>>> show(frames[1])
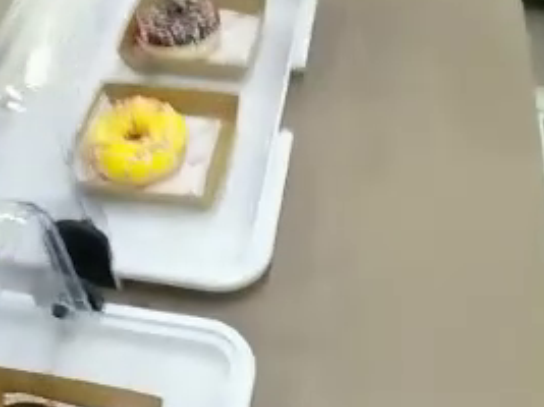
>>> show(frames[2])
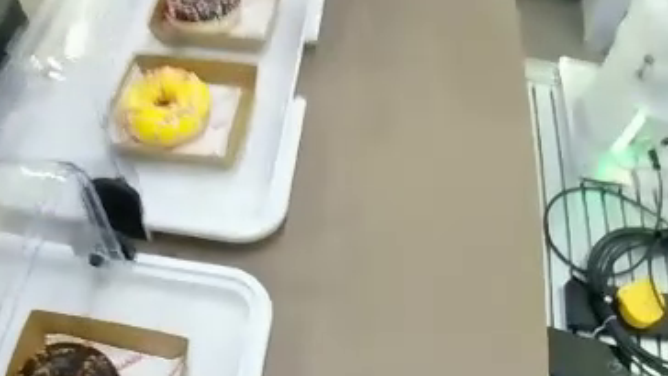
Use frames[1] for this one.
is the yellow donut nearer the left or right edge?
Left
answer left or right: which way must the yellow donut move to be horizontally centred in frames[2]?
Right
